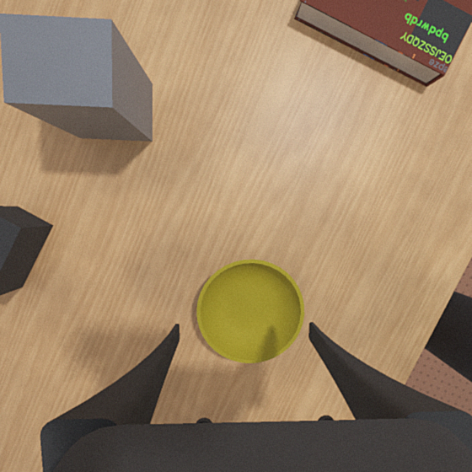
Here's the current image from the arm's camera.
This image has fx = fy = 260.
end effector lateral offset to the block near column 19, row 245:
167 millimeters left
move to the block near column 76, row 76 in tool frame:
93 millimeters left, then 150 millimeters up, then 10 millimeters back
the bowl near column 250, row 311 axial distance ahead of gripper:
57 millimeters
